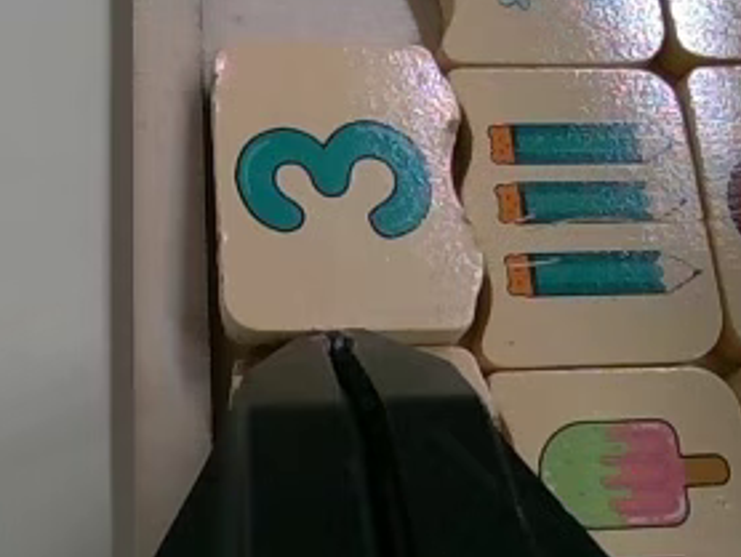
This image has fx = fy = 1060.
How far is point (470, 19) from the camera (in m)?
0.12
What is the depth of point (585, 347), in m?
0.11
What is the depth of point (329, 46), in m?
0.12
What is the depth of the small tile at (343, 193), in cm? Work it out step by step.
Real size ≈ 2.6 cm
Edge pixels: (217, 193), (454, 193)
Apparent size = 454 − 217 = 237 px
Distance = focal length × real size ÷ apparent size = 1060 × 2.6 ÷ 237 = 11.6 cm
